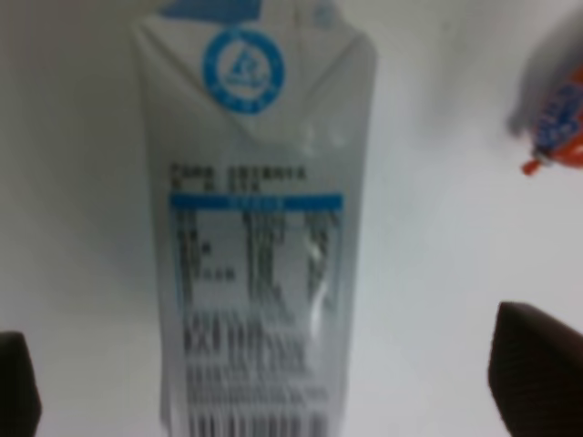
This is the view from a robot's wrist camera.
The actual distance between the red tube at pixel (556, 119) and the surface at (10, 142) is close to 14.7 centimeters.
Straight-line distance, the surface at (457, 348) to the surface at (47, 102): 15.2 centimeters.
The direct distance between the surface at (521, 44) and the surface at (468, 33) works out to 1.5 centimeters.
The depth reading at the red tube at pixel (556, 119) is 14.9 centimeters.
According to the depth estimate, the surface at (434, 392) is 20.4 centimeters from the camera.
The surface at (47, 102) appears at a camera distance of 15.2 centimeters.
